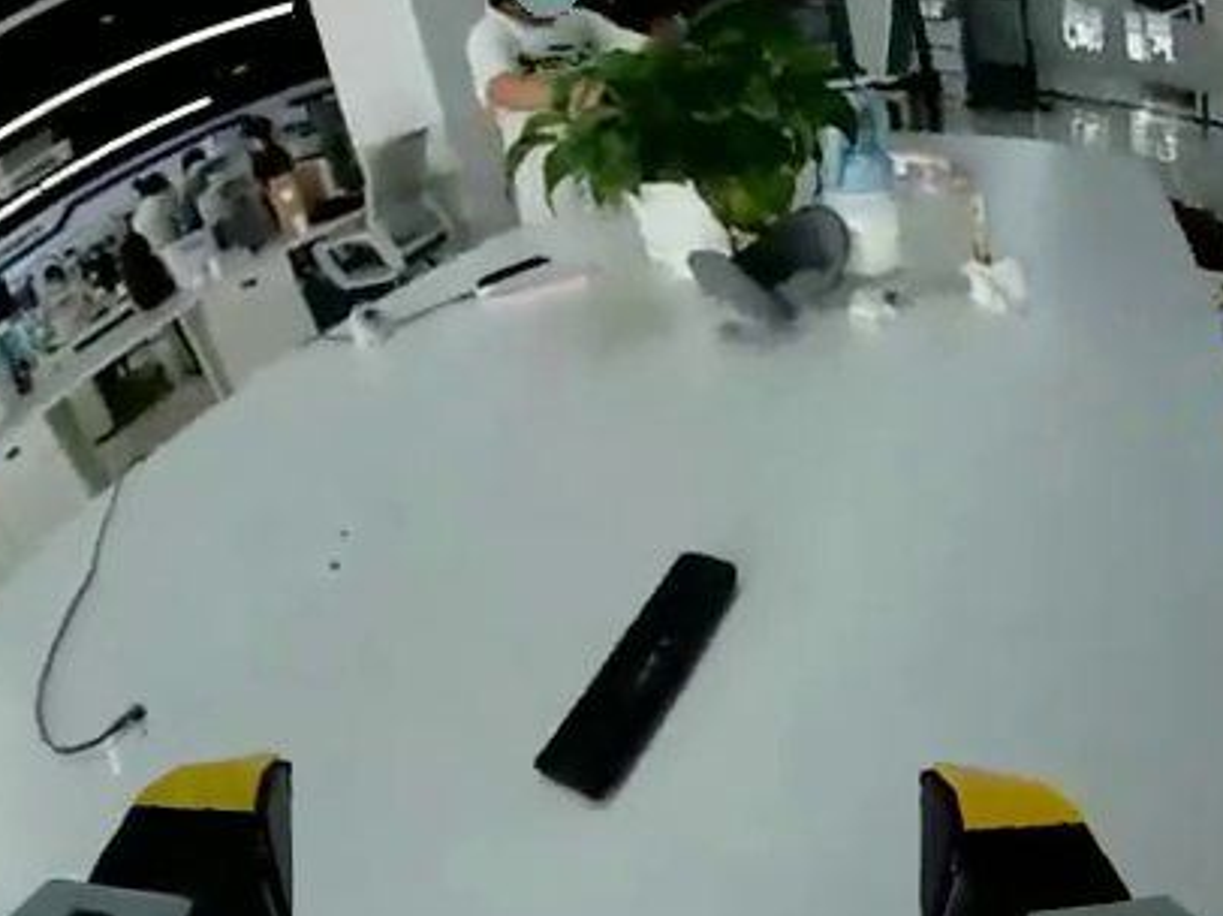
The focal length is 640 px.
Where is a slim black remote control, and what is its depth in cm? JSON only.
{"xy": [637, 673], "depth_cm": 30.2}
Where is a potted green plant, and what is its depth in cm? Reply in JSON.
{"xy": [703, 116], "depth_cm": 54.0}
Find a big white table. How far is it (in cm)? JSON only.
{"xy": [974, 552], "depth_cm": 31.5}
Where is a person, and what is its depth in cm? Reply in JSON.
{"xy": [537, 10], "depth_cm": 117.4}
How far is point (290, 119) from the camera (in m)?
4.555
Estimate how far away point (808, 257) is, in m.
0.608
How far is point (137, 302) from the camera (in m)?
2.488
